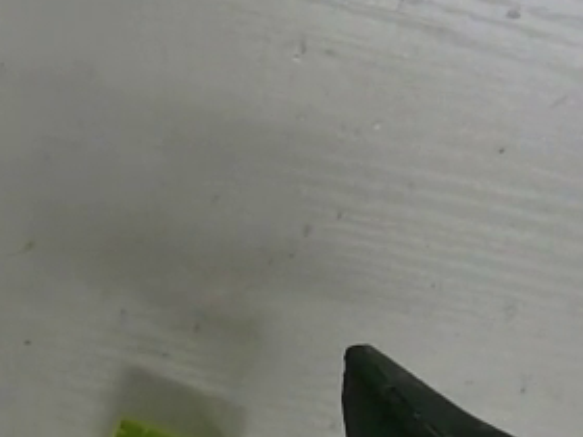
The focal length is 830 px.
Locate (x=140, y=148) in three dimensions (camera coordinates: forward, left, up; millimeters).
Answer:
(187, 35, 16)

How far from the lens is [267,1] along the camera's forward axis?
182 mm

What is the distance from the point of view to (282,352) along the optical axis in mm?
196

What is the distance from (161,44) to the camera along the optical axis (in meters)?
0.183

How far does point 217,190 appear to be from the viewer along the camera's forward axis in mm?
189

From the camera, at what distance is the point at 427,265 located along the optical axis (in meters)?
0.193

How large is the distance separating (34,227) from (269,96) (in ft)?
0.206

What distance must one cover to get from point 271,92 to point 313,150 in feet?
0.052

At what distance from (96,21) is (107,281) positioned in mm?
60

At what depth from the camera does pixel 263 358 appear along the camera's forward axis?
19.6 centimetres

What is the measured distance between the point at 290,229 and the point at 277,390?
3.9 centimetres

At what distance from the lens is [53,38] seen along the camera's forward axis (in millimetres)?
182

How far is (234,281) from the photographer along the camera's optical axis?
193mm

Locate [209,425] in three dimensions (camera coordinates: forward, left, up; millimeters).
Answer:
(199, 20, -51)

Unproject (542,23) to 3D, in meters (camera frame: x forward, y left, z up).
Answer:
(0.185, -0.053, 0.041)

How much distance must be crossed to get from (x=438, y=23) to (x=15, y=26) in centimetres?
9.3

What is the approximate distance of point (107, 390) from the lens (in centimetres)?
19.7

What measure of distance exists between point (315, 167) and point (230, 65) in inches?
1.17
